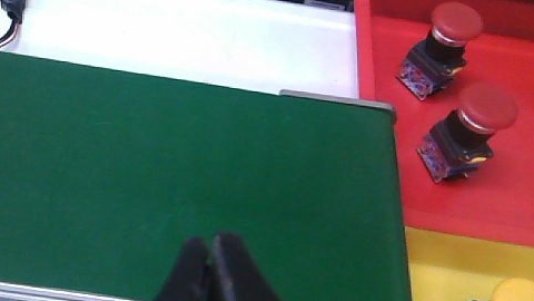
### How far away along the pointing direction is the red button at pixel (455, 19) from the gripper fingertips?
About 31 cm

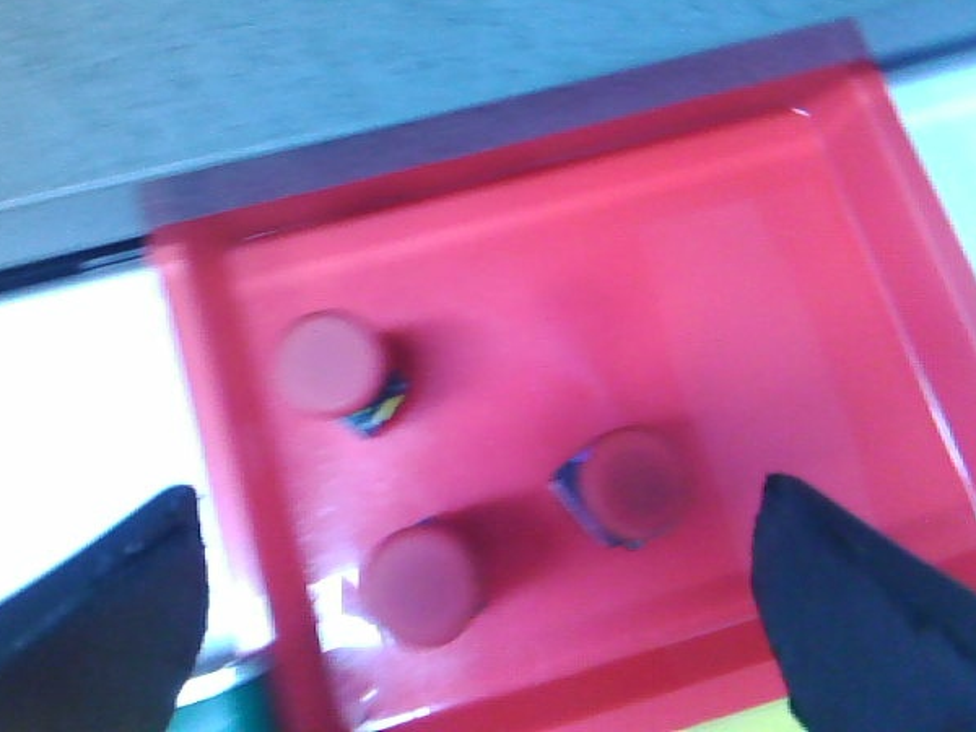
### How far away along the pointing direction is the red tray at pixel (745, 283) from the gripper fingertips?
About 25 cm

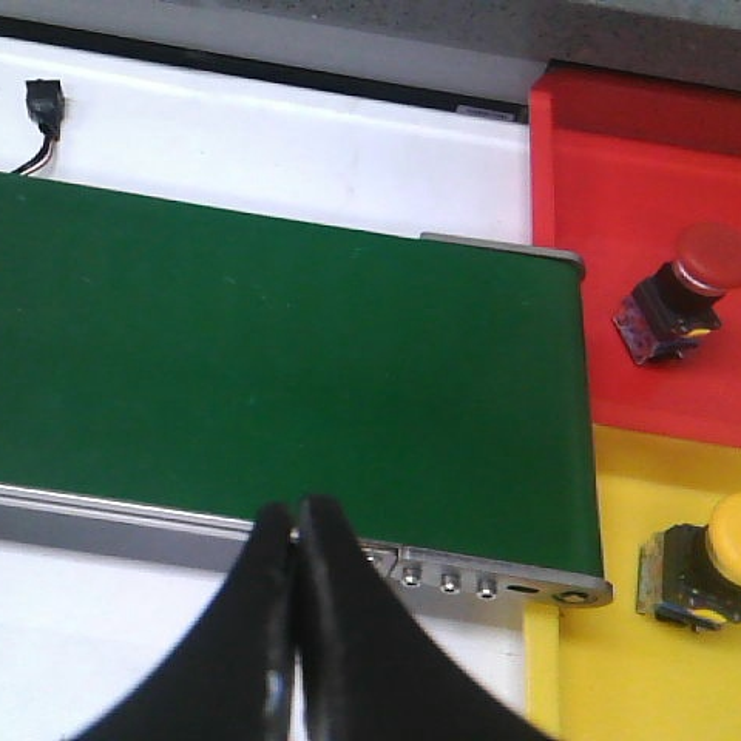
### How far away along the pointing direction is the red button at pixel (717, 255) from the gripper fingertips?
About 25 cm

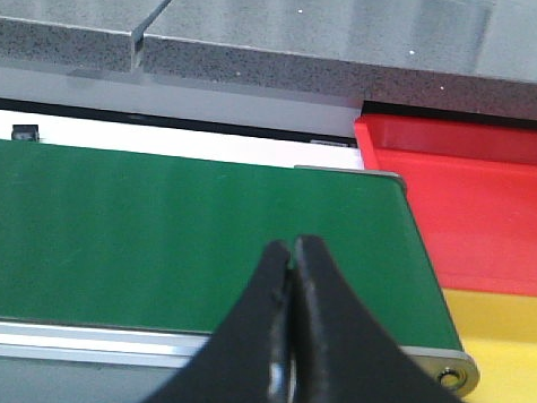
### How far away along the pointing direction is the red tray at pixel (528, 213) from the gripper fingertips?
About 34 cm

